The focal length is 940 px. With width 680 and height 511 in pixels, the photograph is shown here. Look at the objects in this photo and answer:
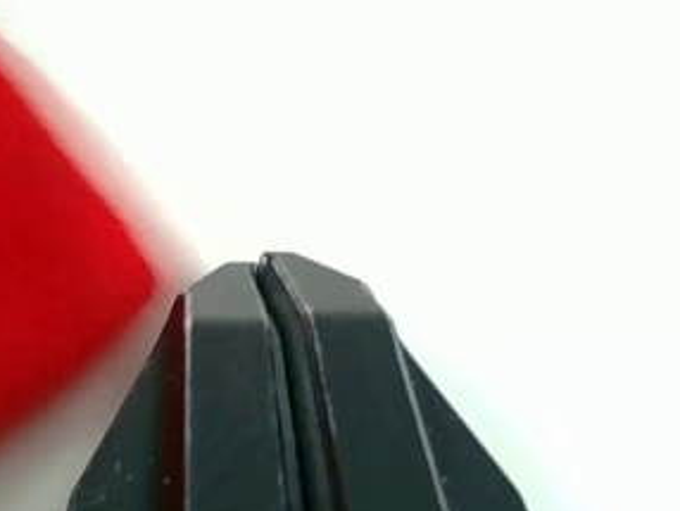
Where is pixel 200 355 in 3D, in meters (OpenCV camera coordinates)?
(-0.010, 0.008, 0.069)

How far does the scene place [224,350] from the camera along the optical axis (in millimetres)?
70

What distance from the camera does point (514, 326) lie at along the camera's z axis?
115mm

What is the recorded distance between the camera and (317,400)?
0.067 meters

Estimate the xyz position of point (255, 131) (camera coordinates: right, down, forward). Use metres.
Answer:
(-0.011, -0.016, 0.121)

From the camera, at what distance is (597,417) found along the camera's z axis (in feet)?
0.362

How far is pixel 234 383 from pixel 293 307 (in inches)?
0.45

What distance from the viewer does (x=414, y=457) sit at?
2.53 inches

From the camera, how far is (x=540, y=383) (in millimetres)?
111

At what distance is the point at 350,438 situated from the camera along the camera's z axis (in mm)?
64

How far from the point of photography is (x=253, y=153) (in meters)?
0.118

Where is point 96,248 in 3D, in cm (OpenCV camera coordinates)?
(-2.7, -0.1, 10.2)

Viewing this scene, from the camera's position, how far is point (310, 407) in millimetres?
67
